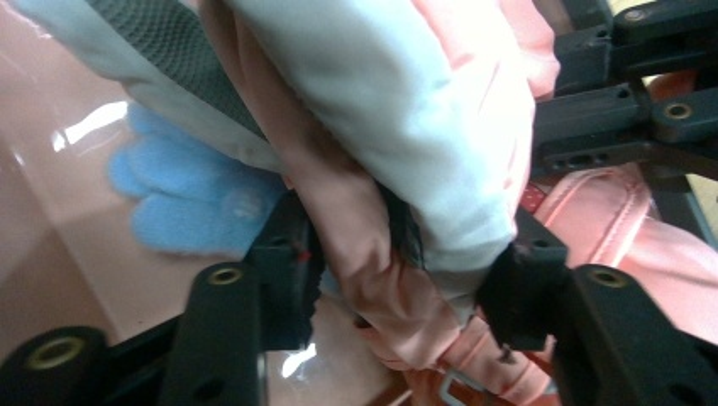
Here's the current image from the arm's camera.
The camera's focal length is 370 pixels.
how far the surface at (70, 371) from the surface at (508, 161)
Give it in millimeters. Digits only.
91
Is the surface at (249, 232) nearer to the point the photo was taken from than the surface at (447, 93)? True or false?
False
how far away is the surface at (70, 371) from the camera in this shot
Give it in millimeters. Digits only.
51
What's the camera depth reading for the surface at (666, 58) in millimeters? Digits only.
113
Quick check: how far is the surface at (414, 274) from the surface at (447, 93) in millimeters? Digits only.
41
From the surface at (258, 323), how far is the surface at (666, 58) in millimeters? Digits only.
140
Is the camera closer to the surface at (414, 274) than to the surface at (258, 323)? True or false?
False
